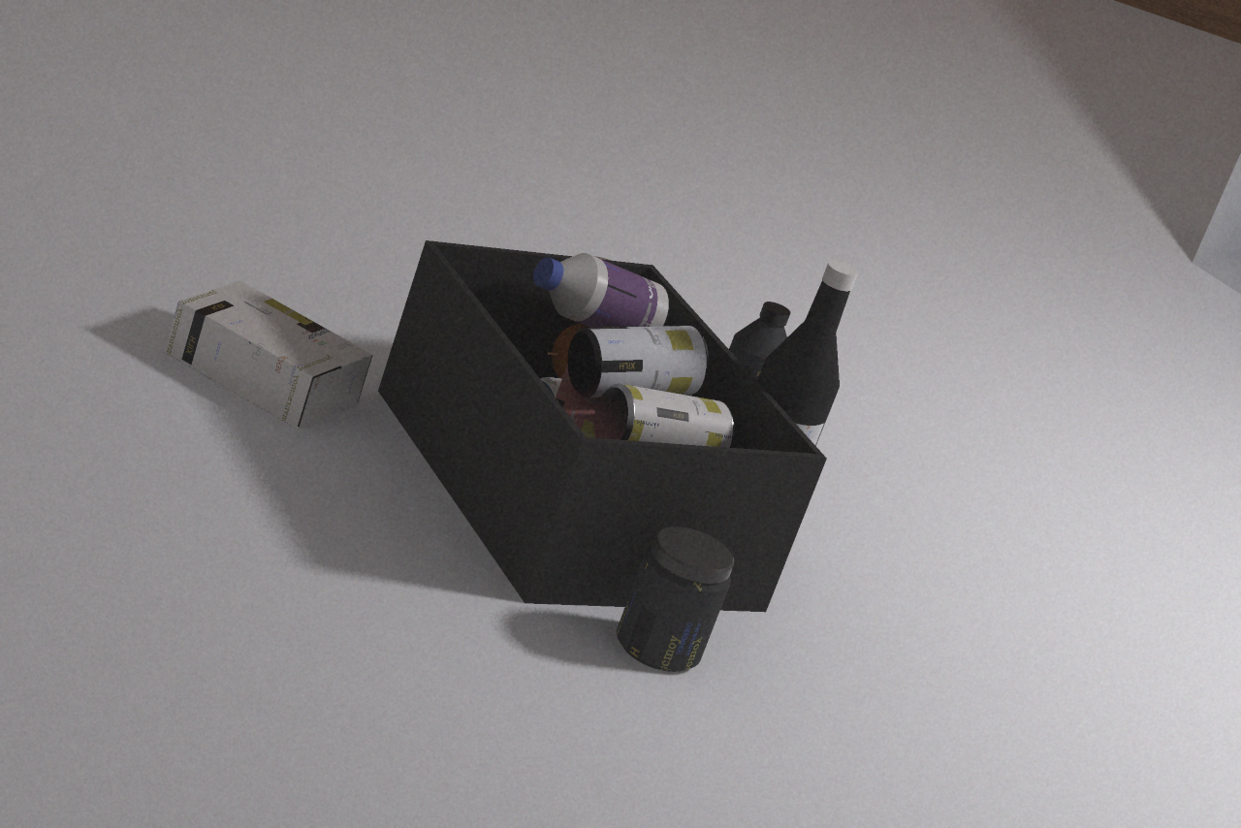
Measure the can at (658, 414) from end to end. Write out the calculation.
Actual size ≈ 13.3 cm
Edges: (595, 410), (733, 420)
Size in pixels = √((733 - 595)² + (420 - 410)²) = 138 px
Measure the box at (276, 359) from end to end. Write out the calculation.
Actual size ≈ 19.8 cm
Edges: (177, 303), (356, 404)
Size in pixels = √((356 - 177)² + (404 - 303)²) = 206 px
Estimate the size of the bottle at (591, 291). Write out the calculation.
Actual size ≈ 14.3 cm
Edges: (535, 268), (663, 321)
Size in pixels = √((663 - 535)² + (321 - 268)²) = 139 px
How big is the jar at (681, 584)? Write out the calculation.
Actual size ≈ 12.7 cm
Edges: (650, 667), (701, 532)
Size in pixels = √((701 - 650)² + (667 - 532)²) = 144 px
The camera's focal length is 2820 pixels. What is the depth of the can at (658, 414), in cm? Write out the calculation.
Distance = focal length · actual size / size in pixels = 2820 · 13.3 / 138 = 271.8 cm
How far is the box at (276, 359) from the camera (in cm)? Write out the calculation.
Distance = focal length · actual size / size in pixels = 2820 · 19.8 / 206 = 271.0 cm
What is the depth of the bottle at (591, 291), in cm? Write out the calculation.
Distance = focal length · actual size / size in pixels = 2820 · 14.3 / 139 = 290.1 cm
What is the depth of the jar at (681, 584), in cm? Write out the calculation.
Distance = focal length · actual size / size in pixels = 2820 · 12.7 / 144 = 248.7 cm
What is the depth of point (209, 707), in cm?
222.0
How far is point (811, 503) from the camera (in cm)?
290.4
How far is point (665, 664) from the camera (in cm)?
249.0
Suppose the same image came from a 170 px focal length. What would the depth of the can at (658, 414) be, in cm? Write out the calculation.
Distance = focal length · actual size / size in pixels = 170 · 13.3 / 138 = 16.4 cm
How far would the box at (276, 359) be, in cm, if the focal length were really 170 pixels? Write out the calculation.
Distance = focal length · actual size / size in pixels = 170 · 19.8 / 206 = 16.3 cm
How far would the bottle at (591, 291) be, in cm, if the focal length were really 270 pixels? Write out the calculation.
Distance = focal length · actual size / size in pixels = 270 · 14.3 / 139 = 27.8 cm
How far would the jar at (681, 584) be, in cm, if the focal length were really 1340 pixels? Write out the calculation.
Distance = focal length · actual size / size in pixels = 1340 · 12.7 / 144 = 118.2 cm
